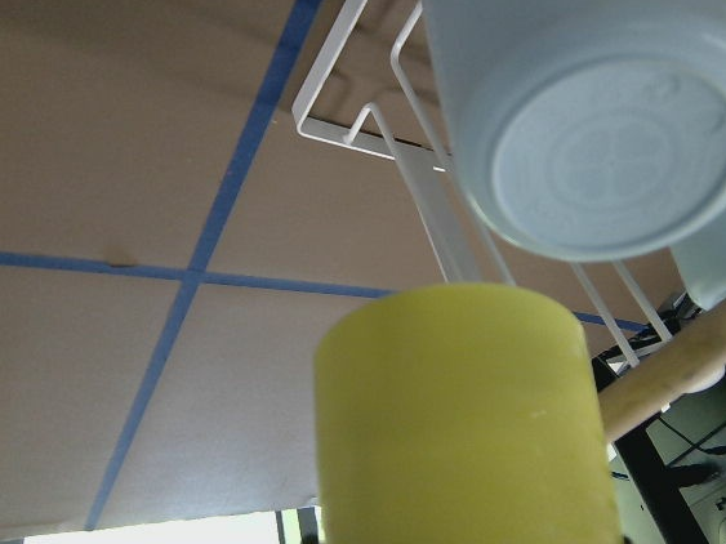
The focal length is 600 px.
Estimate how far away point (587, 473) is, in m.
0.108
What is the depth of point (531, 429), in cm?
10.4
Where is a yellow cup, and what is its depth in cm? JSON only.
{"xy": [459, 433], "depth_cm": 10.2}
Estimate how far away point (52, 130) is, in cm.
24.8
